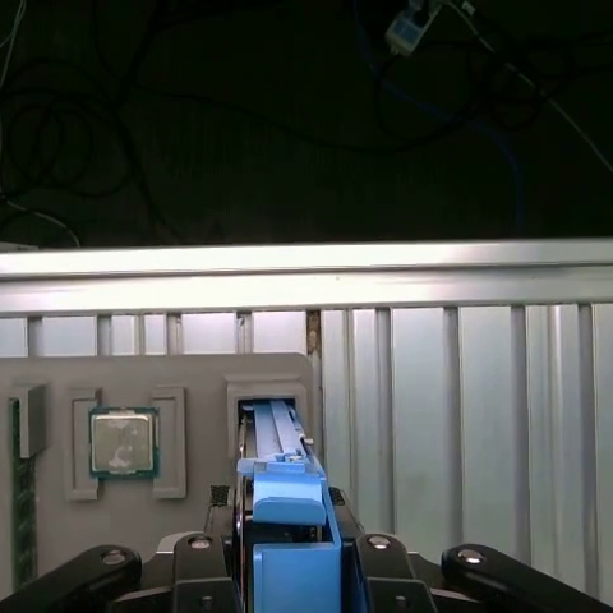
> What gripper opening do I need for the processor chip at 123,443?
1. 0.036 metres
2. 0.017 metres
1.
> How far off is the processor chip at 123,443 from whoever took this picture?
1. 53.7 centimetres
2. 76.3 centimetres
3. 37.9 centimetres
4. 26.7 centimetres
4.
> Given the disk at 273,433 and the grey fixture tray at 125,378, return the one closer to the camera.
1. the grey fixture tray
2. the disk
2.
